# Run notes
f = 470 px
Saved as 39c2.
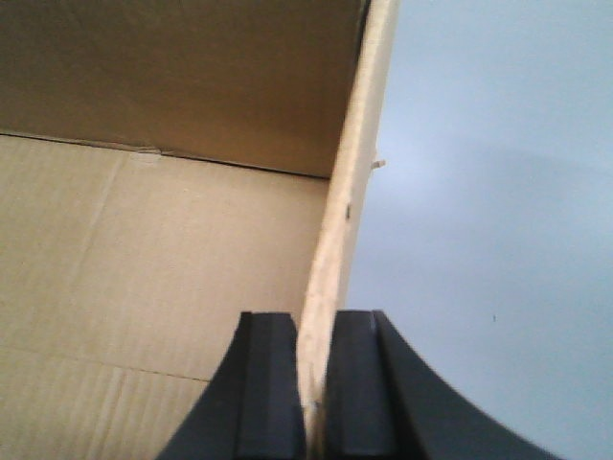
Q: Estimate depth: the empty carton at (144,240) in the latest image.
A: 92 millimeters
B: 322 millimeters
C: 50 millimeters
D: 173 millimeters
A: B: 322 millimeters
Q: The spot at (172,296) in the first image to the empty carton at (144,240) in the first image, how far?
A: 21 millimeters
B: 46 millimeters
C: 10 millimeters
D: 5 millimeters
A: B: 46 millimeters
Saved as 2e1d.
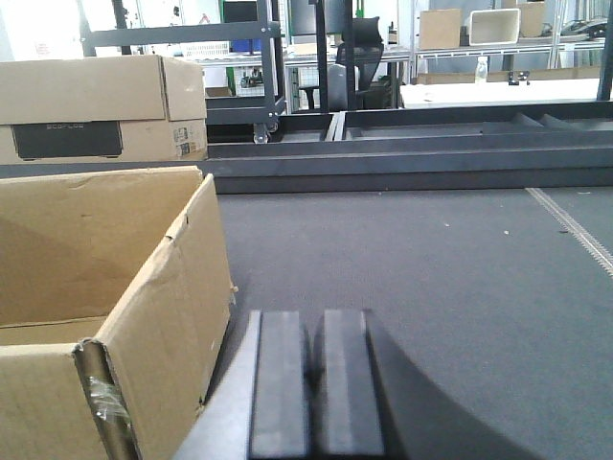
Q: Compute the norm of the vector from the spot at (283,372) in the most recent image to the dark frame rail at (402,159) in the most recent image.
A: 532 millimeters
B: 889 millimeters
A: B: 889 millimeters
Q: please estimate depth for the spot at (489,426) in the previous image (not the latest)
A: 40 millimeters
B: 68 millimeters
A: B: 68 millimeters
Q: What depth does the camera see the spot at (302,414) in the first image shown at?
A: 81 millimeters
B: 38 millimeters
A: A: 81 millimeters
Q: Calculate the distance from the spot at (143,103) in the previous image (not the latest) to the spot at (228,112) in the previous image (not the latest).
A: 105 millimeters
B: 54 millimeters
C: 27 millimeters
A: B: 54 millimeters
